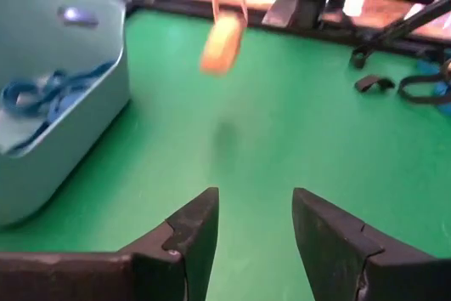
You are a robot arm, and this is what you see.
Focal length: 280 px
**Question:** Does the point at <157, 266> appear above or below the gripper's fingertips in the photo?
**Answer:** below

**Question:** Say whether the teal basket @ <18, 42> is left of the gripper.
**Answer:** yes

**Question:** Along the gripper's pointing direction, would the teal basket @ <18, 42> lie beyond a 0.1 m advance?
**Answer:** yes

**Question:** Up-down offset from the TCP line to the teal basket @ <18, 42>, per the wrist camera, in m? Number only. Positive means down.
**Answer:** -0.073

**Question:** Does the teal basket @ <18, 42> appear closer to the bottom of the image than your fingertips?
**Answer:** no

